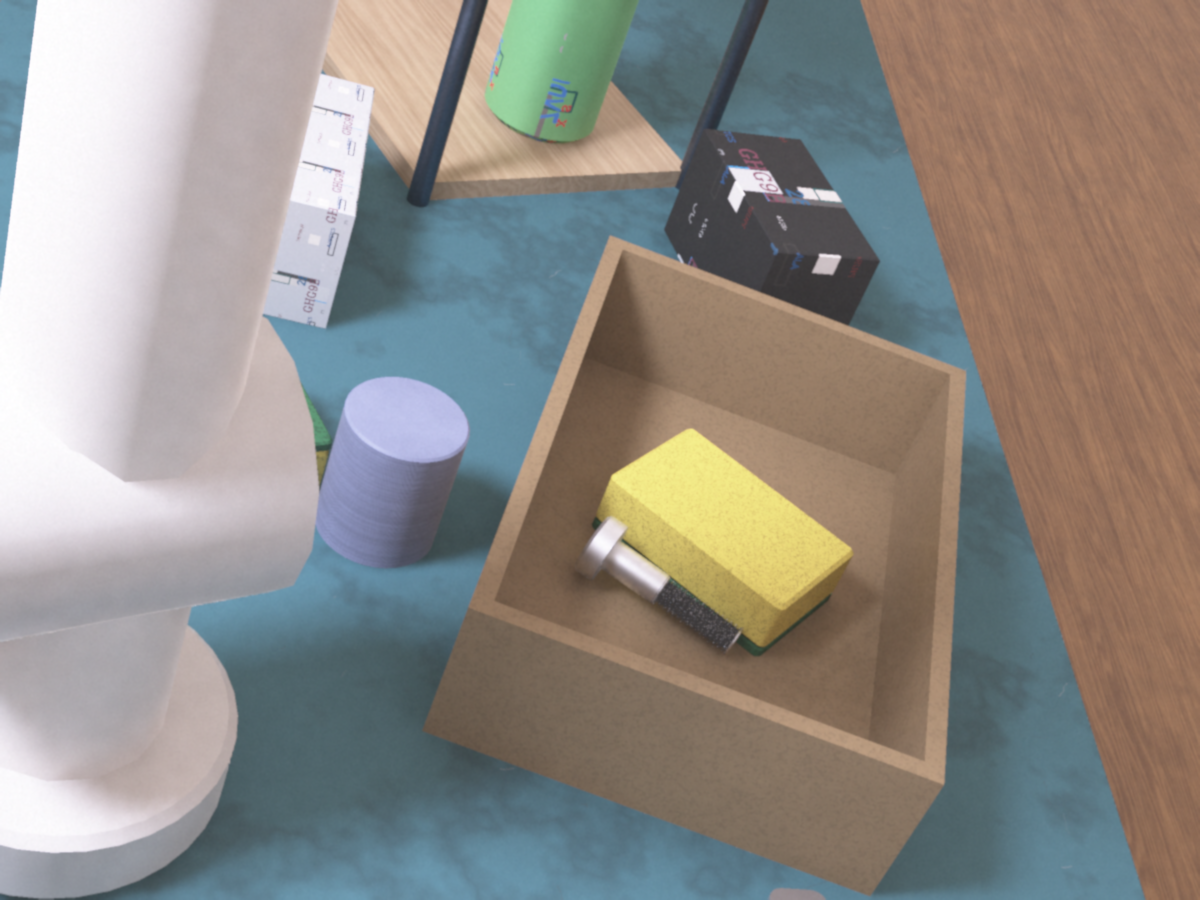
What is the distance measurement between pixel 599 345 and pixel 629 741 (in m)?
0.299

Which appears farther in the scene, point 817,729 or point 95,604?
point 817,729

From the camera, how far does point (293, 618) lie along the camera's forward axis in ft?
2.560

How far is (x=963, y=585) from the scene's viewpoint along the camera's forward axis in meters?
0.940

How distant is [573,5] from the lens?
3.481 feet

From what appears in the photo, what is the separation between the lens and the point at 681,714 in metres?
0.721

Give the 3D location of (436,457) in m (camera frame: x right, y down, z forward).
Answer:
(-0.070, 0.003, 0.783)

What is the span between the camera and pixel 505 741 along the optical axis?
74.9 cm

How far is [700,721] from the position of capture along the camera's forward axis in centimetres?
72.1

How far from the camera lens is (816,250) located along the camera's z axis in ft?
3.286

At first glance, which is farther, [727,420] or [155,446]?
[727,420]

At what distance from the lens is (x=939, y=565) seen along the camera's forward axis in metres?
0.822

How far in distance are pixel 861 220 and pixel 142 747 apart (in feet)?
2.273

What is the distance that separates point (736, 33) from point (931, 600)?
43.0 cm

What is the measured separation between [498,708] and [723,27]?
0.765 m

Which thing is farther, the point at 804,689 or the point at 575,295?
the point at 575,295

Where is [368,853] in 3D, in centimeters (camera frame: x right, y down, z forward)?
(-8.9, 15.5, 70.0)
